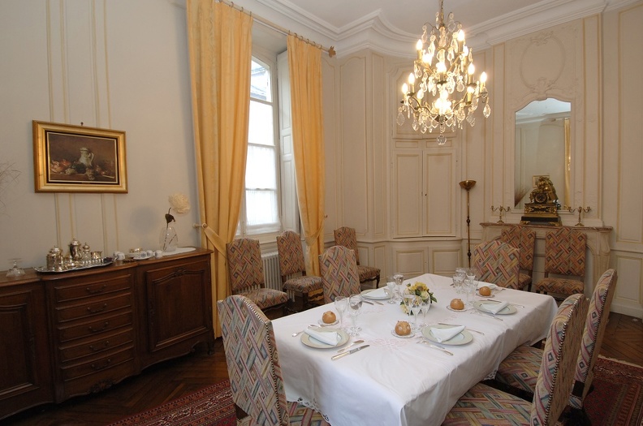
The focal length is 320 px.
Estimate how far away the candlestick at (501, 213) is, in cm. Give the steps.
Opposite edges: (490, 209), (510, 209)
Actual size ≈ 29.8 cm
Size in the image = 510 − 490 = 20 px
Depth = focal length × actual size / size in the image = 320 × 29.8 / 20 = 476.8 cm
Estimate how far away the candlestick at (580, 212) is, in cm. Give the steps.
Opposite edges: (566, 208), (591, 208)
Actual size ≈ 31.9 cm
Size in the image = 591 − 566 = 25 px
Depth = focal length × actual size / size in the image = 320 × 31.9 / 25 = 408.3 cm
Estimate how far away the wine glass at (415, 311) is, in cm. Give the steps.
Opposite edges: (415, 295), (415, 330)
Actual size ≈ 20.9 cm
Size in the image = 330 − 295 = 35 px
Depth = focal length × actual size / size in the image = 320 × 20.9 / 35 = 191.1 cm
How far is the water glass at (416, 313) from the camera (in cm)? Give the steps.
Opposite edges: (415, 295), (415, 330)
Actual size ≈ 20.8 cm
Size in the image = 330 − 295 = 35 px
Depth = focal length × actual size / size in the image = 320 × 20.8 / 35 = 190.2 cm
